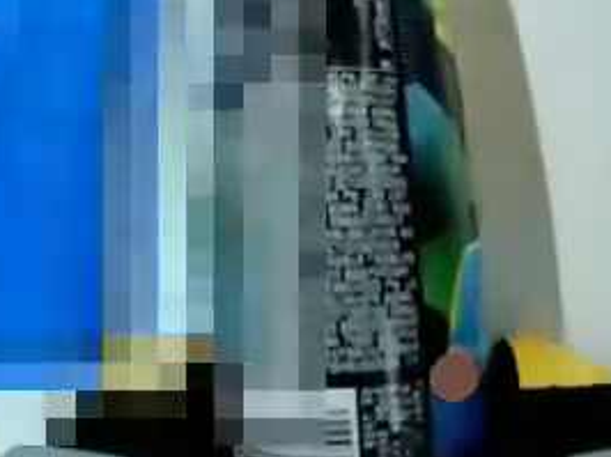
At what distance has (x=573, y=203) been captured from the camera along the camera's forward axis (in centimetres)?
12.2

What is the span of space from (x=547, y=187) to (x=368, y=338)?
0.079m

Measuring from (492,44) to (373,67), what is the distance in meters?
0.072

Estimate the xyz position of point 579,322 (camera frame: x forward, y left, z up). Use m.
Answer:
(0.117, -0.073, -0.030)

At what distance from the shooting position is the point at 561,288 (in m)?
0.121

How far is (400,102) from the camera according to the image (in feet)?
0.290

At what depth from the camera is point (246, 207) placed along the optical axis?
0.292 ft

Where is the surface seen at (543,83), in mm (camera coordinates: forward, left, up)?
(128, -71, 41)

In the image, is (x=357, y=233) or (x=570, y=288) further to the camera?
(x=570, y=288)

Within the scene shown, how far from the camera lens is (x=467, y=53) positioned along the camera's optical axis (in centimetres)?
14.0

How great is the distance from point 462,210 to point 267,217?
38 mm

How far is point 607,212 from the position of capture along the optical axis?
117 mm

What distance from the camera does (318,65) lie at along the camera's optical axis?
0.289 ft

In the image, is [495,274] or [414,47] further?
[495,274]

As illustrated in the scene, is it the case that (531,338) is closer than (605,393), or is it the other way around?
(605,393)

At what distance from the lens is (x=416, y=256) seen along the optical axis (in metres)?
0.084

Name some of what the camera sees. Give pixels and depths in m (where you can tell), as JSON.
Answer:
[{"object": "blue box", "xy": [14, 155]}, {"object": "chip container", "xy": [370, 223], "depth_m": 0.083}]
